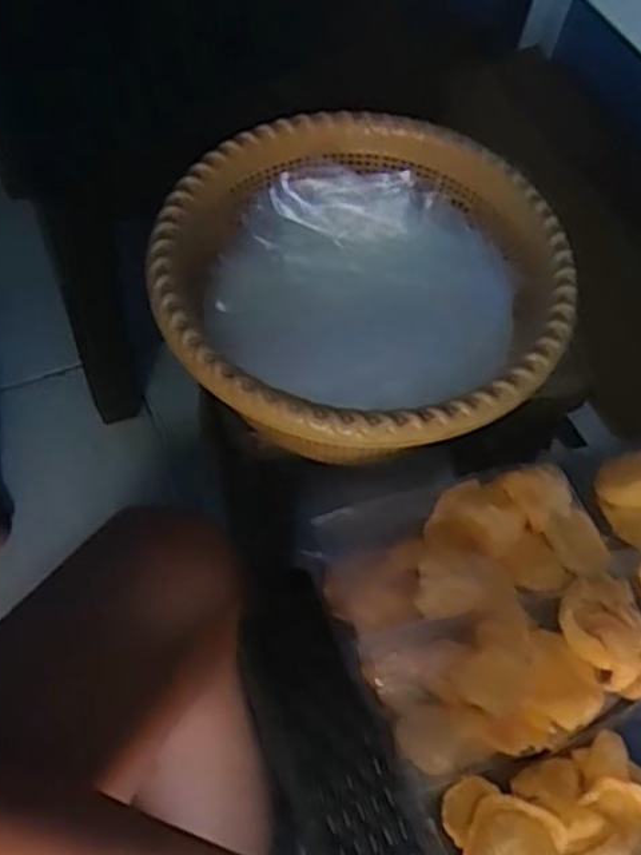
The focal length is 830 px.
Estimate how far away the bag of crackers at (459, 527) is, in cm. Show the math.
Edges: (322, 590), (595, 523)
Actual size ~ 17.6 cm
Size in the image = sqrt((595 - 322)**2 + (590 - 523)**2) = 281 px
Depth = focal length * actual size / size in the image = 830 * 17.6 / 281 = 52.0 cm
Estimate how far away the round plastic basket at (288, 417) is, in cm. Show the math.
Edges: (147, 288), (576, 288)
Actual size ~ 29.1 cm
Size in the image = 576 - 147 = 429 px
Depth = focal length * actual size / size in the image = 830 * 29.1 / 429 = 56.3 cm
